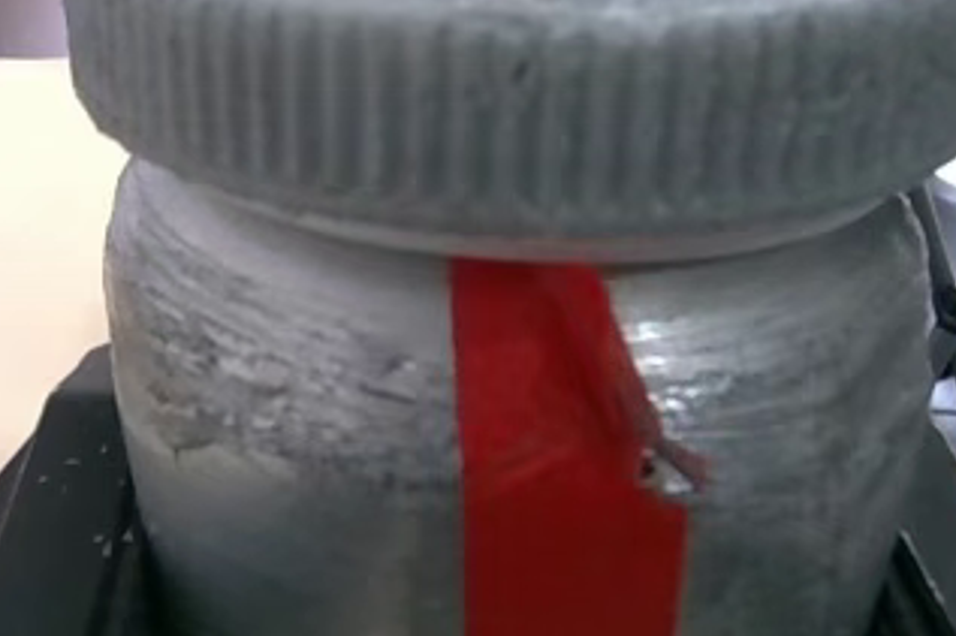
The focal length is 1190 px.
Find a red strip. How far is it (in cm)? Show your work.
Position in the image: (571, 550)
Edges: (467, 633), (675, 631)
Size in pixels = √((675 - 467)² + (633 - 631)²) = 208 px
Actual size ≈ 1.0 cm
Distance = focal length × actual size / size in pixels = 1190 × 1.0 / 208 = 5.7 cm
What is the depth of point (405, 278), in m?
0.06
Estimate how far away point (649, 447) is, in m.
0.06
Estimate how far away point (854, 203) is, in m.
0.06
